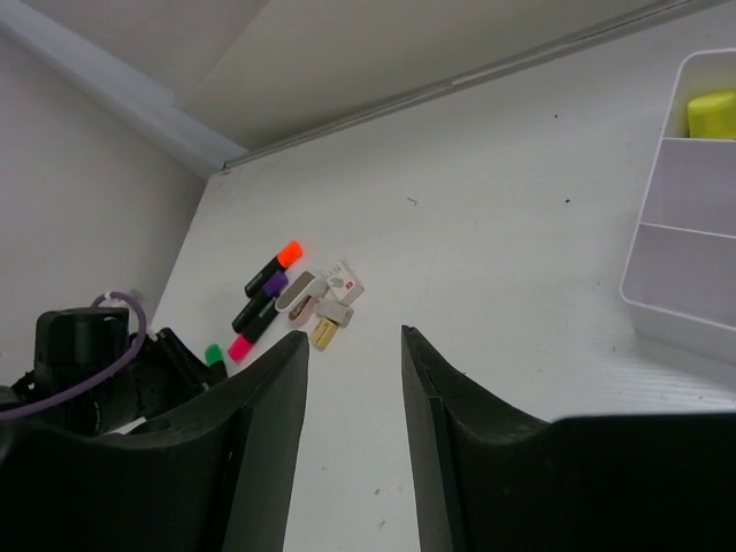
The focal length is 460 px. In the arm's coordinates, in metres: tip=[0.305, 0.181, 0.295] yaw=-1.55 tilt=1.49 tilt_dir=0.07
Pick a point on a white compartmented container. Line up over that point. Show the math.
White compartmented container: pixel (679, 284)
Going straight down, the gripper lands at: (572, 476)
Offset right in the image ≈ 0.111 m
Offset up in the image ≈ 0.110 m
Image right, in the arm's axes = (cos(yaw), sin(yaw)) = (cos(-1.55), sin(-1.55)) = (0.021, -1.000)
Image up, in the arm's axes = (-sin(yaw), cos(yaw)) = (1.000, 0.021)
Move = offset right × image right + offset up × image up = 0.111 × (0.021, -1.000) + 0.110 × (1.000, 0.021) = (0.112, -0.109) m
New position = tip + move = (0.305, 0.181) + (0.112, -0.109) = (0.417, 0.072) m
Length of the move = √(0.112² + (-0.109)²) = 0.156 m
Lined up before the move (within 0.02 m)? 0.156 ≥ 0.02, so no
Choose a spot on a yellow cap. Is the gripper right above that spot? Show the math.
Yellow cap: pixel (711, 112)
Going straight down, the gripper lands at: (572, 476)
Offset right in the image ≈ 0.161 m
Offset up in the image ≈ 0.181 m
Image right, in the arm's axes = (cos(yaw), sin(yaw)) = (cos(-1.55), sin(-1.55)) = (0.021, -1.000)
Image up, in the arm's axes = (-sin(yaw), cos(yaw)) = (1.000, 0.021)
Move = offset right × image right + offset up × image up = 0.161 × (0.021, -1.000) + 0.181 × (1.000, 0.021) = (0.184, -0.157) m
New position = tip + move = (0.305, 0.181) + (0.184, -0.157) = (0.489, 0.024) m
Length of the move = √(0.184² + (-0.157)²) = 0.242 m
Lined up (within 0.02 m)? 0.242 ≥ 0.02, so no
